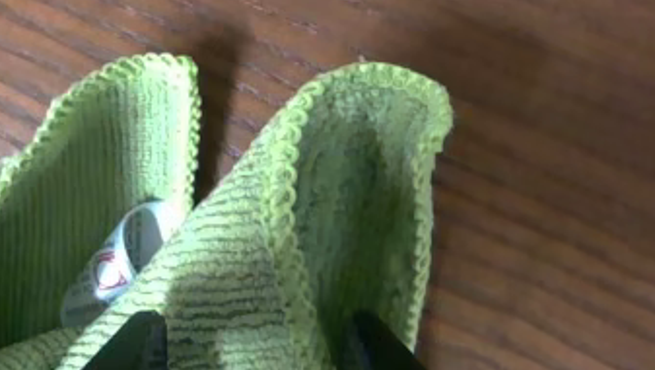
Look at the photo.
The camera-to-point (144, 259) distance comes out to 13.0 cm.
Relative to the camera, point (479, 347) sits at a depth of 14.4 cm.
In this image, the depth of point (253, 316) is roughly 9.4 cm.
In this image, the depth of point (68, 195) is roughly 12.0 cm.
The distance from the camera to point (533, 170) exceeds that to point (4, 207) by 3.2 cm.
